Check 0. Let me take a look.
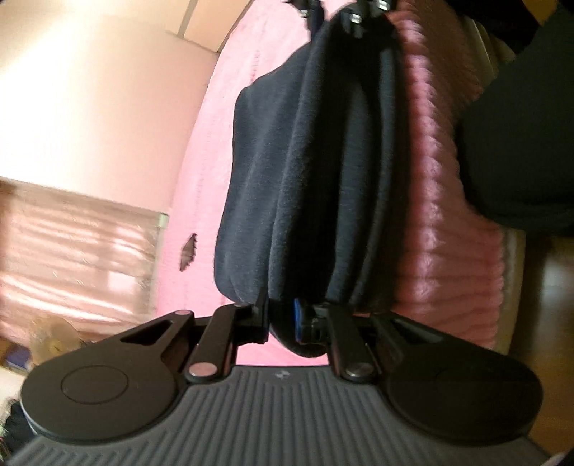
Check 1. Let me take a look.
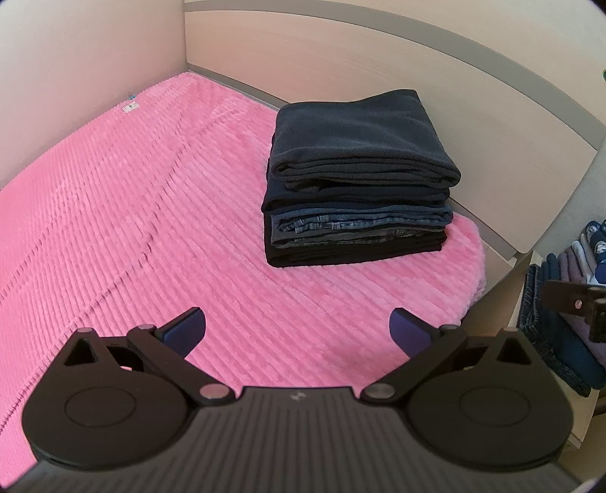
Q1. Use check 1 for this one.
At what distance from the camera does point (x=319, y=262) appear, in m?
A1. 0.50

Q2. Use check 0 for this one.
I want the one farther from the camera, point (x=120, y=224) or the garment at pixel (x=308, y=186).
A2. point (x=120, y=224)

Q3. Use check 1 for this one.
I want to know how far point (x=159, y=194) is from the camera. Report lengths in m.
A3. 0.60

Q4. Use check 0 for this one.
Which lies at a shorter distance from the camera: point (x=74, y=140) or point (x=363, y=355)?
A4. point (x=363, y=355)

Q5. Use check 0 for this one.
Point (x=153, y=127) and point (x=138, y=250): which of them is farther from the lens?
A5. point (x=138, y=250)

